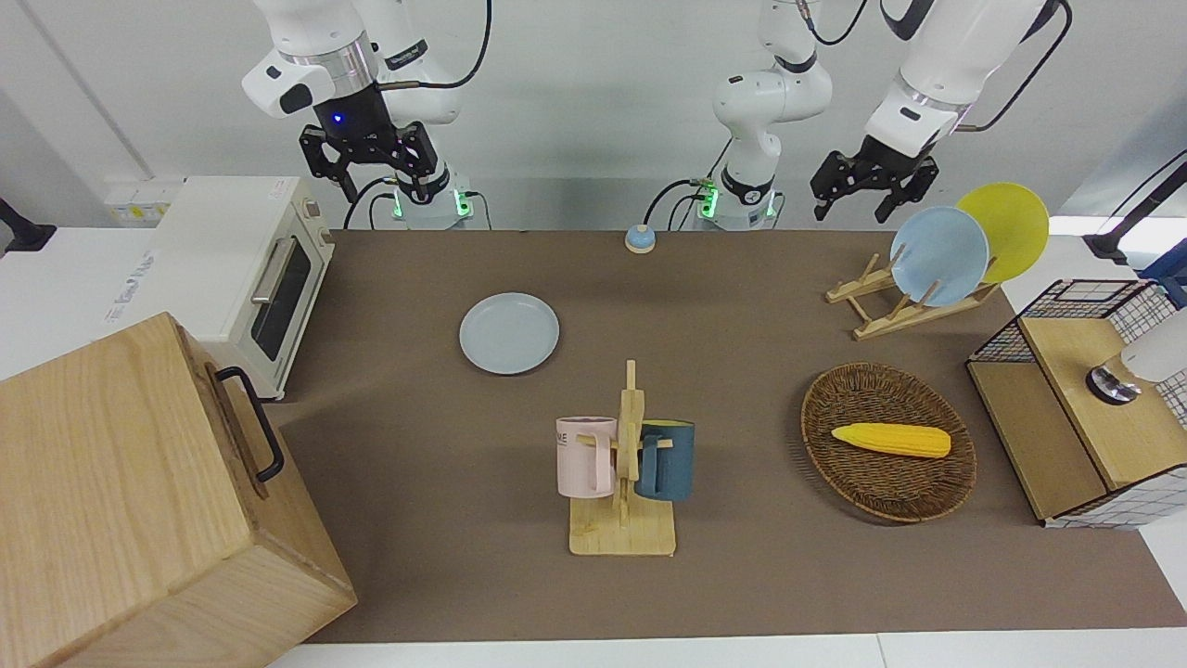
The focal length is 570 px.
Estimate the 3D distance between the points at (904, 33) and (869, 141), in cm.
11.9
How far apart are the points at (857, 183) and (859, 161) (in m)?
0.03
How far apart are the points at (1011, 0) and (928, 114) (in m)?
0.12
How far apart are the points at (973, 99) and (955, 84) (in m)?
0.04
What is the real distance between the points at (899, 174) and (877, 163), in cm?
5.9
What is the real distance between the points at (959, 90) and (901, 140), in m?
0.07
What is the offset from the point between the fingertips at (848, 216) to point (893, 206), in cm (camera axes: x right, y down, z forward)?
5.0, -0.8, -2.9
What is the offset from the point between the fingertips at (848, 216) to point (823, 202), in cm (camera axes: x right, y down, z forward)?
-5.0, -1.1, -3.8
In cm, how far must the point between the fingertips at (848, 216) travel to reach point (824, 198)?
7.1
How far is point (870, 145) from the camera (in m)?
0.69
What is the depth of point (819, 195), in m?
0.75
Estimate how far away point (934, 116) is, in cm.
61.0
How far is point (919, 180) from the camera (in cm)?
74.5
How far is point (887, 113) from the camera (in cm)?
61.8
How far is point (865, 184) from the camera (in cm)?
73.2
